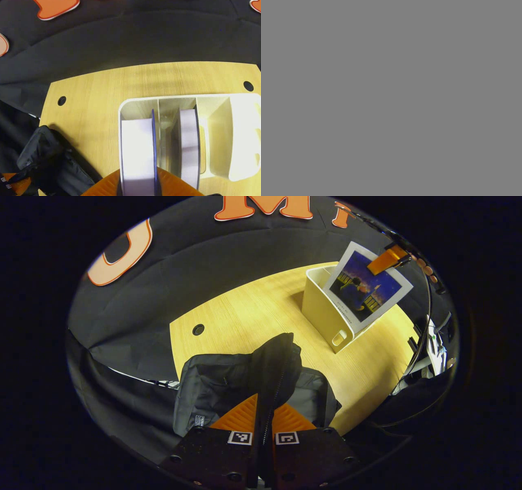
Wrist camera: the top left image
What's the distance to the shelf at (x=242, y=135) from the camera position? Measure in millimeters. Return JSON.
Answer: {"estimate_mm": 221}
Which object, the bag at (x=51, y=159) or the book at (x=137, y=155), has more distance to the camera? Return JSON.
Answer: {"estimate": "bag"}
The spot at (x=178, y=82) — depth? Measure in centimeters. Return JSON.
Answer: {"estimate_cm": 49.0}
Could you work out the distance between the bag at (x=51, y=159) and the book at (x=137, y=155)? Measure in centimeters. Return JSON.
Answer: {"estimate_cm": 43.3}
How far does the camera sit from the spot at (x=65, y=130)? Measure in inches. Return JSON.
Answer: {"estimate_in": 20.5}
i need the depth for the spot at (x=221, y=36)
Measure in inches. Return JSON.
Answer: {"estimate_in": 12.3}
